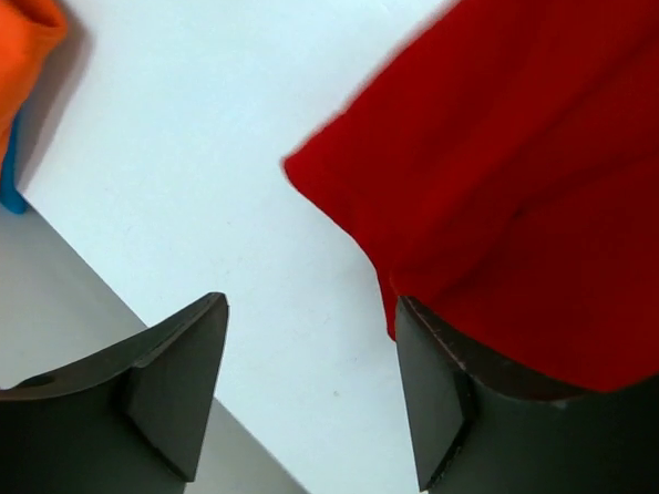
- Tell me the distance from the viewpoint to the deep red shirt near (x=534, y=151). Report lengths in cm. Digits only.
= 17.3
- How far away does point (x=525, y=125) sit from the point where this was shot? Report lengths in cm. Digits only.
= 17.0
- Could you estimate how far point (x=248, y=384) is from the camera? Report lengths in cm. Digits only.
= 34.4
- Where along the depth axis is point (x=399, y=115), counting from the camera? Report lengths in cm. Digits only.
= 19.2
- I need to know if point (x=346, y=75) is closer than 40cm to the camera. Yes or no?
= Yes
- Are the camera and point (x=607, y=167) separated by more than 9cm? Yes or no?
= Yes
